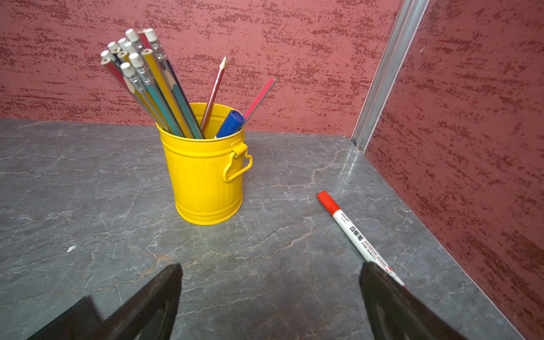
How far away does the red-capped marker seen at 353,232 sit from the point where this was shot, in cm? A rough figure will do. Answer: 24
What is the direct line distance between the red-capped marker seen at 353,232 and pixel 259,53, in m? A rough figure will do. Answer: 0.36
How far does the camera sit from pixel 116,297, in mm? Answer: 172
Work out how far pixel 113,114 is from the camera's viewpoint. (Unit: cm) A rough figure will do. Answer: 43
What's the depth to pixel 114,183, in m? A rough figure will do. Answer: 0.28
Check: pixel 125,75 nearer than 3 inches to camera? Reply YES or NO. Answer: NO
